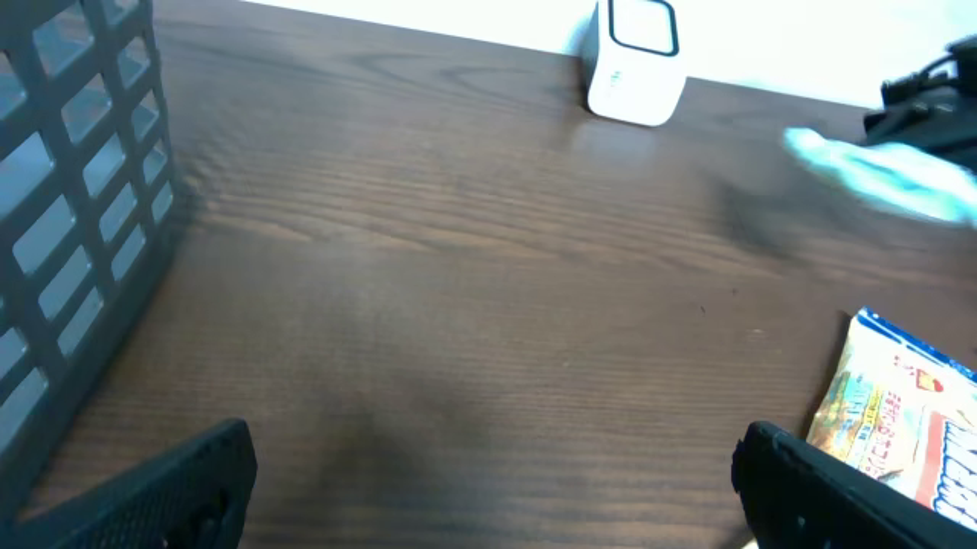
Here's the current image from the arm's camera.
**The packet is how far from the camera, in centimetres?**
26.5 cm

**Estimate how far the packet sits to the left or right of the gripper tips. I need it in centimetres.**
right 21.8 cm

